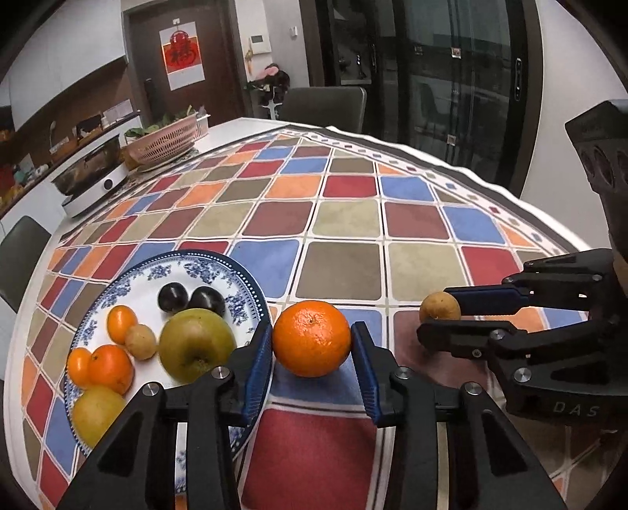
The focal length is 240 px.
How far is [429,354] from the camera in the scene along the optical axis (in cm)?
13.6

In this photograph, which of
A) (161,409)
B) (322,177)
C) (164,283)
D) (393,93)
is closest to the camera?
(161,409)

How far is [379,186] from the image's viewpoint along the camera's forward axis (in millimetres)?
295

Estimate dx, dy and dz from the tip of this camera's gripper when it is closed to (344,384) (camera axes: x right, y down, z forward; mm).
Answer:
(20, 35, 0)

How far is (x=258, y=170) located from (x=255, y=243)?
7.78 inches

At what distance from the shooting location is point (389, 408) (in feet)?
0.213

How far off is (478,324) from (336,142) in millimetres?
453

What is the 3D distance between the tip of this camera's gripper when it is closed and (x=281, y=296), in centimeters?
5.9

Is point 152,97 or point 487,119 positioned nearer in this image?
point 487,119

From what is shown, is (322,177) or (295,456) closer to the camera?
(295,456)

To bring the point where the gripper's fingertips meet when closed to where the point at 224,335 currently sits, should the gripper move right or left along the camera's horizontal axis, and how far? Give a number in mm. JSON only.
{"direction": "left", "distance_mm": 48}

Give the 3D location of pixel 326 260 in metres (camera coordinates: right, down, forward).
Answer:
(0.013, -0.005, 0.207)

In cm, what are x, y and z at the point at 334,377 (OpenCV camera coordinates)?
(1.4, 6.7, 13.5)

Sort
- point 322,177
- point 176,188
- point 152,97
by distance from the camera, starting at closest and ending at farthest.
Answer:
point 322,177, point 176,188, point 152,97

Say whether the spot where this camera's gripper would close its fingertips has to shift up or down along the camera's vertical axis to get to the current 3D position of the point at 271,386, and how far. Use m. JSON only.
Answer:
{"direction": "down", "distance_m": 0.038}

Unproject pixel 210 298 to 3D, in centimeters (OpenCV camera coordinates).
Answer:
(-7.1, 2.2, 16.0)

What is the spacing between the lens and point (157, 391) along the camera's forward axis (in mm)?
62

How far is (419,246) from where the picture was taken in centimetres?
20.9

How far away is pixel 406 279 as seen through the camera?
18.4 centimetres

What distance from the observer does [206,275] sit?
0.635 ft

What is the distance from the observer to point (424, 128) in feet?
3.555

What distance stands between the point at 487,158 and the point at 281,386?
1294 mm

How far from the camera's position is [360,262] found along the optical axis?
0.202 m

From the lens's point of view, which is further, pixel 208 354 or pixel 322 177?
pixel 322 177

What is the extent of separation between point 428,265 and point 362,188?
148 millimetres

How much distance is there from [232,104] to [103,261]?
2257 mm

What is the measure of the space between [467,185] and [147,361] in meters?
0.431
